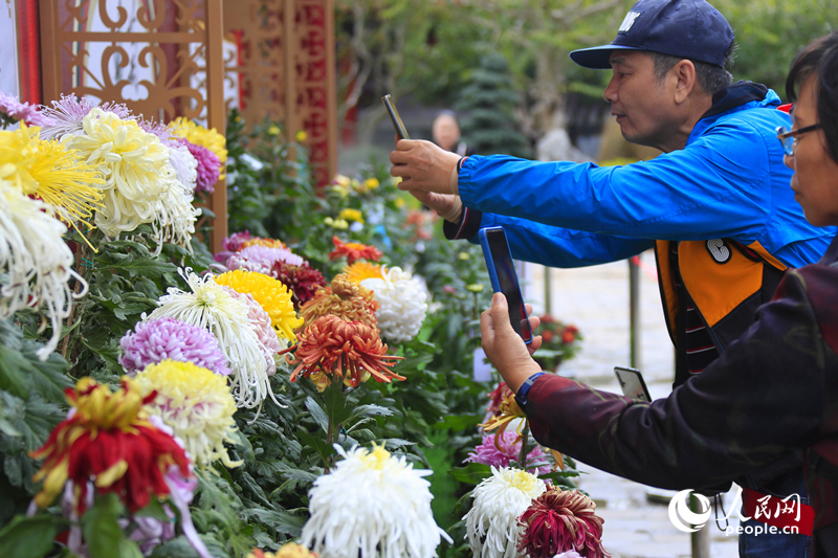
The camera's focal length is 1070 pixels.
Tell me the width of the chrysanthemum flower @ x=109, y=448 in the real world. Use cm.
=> 14.1
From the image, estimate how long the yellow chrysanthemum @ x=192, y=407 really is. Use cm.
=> 13.8
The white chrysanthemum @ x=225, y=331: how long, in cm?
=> 19.5
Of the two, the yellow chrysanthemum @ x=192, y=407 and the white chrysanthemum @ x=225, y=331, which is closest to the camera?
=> yellow chrysanthemum
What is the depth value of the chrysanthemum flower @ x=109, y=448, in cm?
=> 99.0
